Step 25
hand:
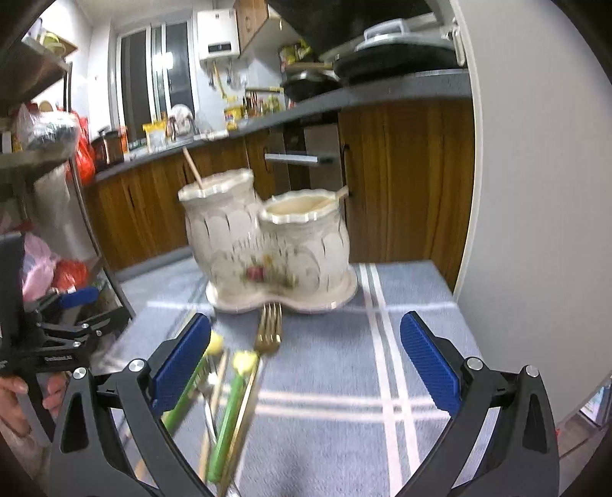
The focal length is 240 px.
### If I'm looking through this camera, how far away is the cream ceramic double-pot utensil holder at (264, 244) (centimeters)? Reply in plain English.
Around 22.1 cm.

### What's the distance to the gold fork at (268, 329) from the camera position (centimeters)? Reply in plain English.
Close to 24.0 cm.

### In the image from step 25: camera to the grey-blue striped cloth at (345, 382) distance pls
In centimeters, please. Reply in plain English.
It's 17.8 cm away.

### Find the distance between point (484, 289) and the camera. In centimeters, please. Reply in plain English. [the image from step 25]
Maybe 23.2 cm.

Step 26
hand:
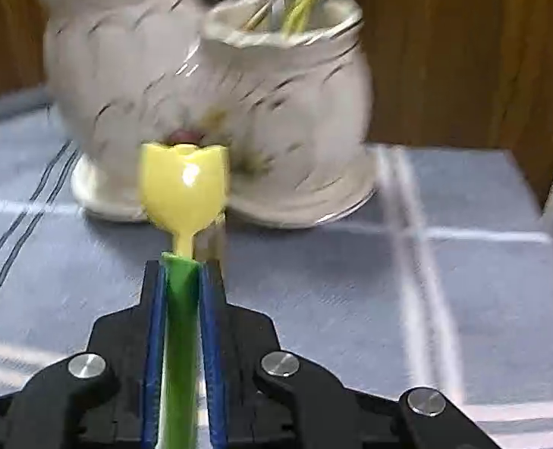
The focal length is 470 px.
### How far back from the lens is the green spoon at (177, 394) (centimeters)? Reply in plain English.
Roughly 11.9 cm.

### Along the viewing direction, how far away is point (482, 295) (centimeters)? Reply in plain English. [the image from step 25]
That's 23.8 cm.

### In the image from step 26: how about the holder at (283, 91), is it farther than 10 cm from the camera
yes

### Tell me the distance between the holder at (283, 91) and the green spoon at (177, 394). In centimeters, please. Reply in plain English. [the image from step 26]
That's roughly 13.9 cm.

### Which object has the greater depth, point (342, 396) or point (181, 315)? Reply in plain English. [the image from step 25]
Point (181, 315) is deeper.

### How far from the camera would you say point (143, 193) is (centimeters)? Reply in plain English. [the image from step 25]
The depth is 123.2 cm.

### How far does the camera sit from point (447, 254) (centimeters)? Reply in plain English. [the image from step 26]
Close to 25.6 cm.

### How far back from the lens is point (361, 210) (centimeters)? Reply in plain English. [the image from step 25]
That's 61.4 cm.

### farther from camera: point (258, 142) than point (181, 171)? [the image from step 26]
yes

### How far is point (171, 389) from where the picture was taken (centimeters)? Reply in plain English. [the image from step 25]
About 6.5 cm.

